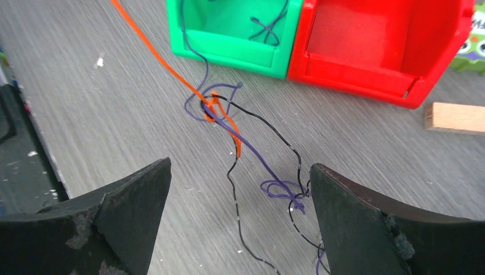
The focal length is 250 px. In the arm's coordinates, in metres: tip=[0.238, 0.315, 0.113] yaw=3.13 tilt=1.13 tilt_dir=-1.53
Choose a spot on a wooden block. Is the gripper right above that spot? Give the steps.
Wooden block: pixel (458, 118)
Going straight down, the gripper lands at: (252, 180)
Offset right in the image ~ 0.192 m
Offset up in the image ~ 0.053 m
Image right, in the arm's axes = (cos(yaw), sin(yaw)) = (cos(3.13), sin(3.13)) = (-1.000, 0.012)
Image up, in the arm's axes = (-sin(yaw), cos(yaw)) = (-0.012, -1.000)
Move = offset right * image right + offset up * image up = 0.192 * (-1.000, 0.012) + 0.053 * (-0.012, -1.000) = (-0.193, -0.051) m
Goal = tip + move = (0.238, 0.315) + (-0.193, -0.051) = (0.045, 0.264) m
Length of the move = sqrt((-0.193)**2 + (-0.051)**2) = 0.200 m
Lined up (within 0.02 m)? 0.200 >= 0.02, so no
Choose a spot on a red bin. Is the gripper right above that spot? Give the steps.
Red bin: pixel (376, 47)
Going straight down, the gripper lands at: (252, 180)
Offset right in the image ~ 0.134 m
Offset up in the image ~ 0.139 m
Image right, in the arm's axes = (cos(yaw), sin(yaw)) = (cos(3.13), sin(3.13)) = (-1.000, 0.012)
Image up, in the arm's axes = (-sin(yaw), cos(yaw)) = (-0.012, -1.000)
Move = offset right * image right + offset up * image up = 0.134 * (-1.000, 0.012) + 0.139 * (-0.012, -1.000) = (-0.136, -0.137) m
Goal = tip + move = (0.238, 0.315) + (-0.136, -0.137) = (0.102, 0.178) m
Length of the move = sqrt((-0.136)**2 + (-0.137)**2) = 0.193 m
Lined up (within 0.02 m)? 0.193 >= 0.02, so no
